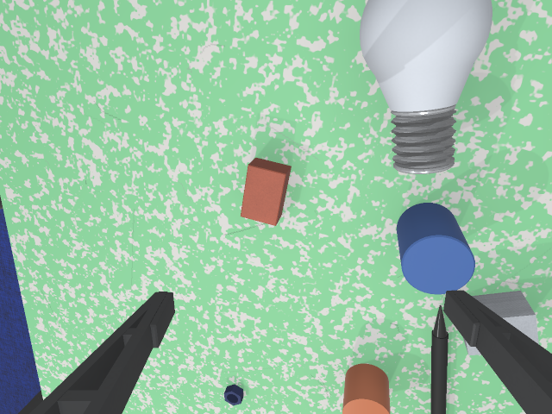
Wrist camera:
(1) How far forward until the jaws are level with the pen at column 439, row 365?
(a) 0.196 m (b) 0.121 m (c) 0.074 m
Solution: (c) 0.074 m
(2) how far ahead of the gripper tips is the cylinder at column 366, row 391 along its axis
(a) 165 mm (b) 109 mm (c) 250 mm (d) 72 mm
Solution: (d) 72 mm
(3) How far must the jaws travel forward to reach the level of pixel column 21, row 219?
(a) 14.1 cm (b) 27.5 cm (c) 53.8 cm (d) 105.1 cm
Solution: (a) 14.1 cm
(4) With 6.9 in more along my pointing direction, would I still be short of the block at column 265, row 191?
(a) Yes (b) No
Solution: (b) No
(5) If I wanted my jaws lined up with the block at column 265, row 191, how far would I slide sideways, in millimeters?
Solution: Left: 17 mm
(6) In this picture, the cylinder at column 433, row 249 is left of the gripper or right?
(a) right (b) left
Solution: (a) right
